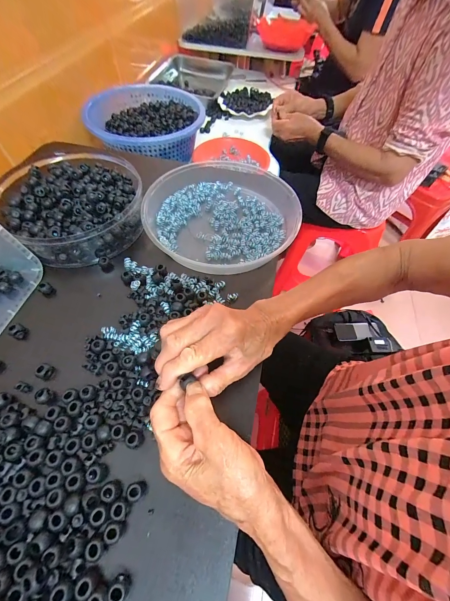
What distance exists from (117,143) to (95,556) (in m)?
0.662

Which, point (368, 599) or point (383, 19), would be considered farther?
point (383, 19)

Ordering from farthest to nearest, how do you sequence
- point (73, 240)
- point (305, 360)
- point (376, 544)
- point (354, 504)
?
1. point (305, 360)
2. point (73, 240)
3. point (354, 504)
4. point (376, 544)

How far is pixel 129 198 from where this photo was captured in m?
0.387

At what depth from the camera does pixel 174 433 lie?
0.663ft

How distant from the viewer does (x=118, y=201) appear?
1.191ft

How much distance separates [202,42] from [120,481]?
1.429 meters

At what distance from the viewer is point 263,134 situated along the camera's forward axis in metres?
0.785

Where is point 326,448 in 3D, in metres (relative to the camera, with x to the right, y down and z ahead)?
(0.127, 0.184, 0.310)

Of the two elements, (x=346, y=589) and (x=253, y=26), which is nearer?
(x=346, y=589)

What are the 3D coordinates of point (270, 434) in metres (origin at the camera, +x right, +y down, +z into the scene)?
(0.096, 0.287, 0.533)

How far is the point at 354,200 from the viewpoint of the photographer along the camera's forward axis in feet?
2.367

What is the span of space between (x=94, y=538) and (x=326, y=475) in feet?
0.778

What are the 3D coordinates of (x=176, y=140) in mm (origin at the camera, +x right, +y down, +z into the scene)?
(-109, -356, 560)

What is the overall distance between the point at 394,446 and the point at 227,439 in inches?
5.68

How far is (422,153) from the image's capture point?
549 millimetres

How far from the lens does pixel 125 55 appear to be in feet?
3.167

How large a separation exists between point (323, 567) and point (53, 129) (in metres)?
1.152

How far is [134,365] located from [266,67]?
1342 millimetres

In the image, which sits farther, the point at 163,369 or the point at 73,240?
the point at 73,240

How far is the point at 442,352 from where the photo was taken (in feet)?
0.702

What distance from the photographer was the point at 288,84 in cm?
99.0

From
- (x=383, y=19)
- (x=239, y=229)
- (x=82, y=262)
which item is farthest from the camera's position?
(x=383, y=19)
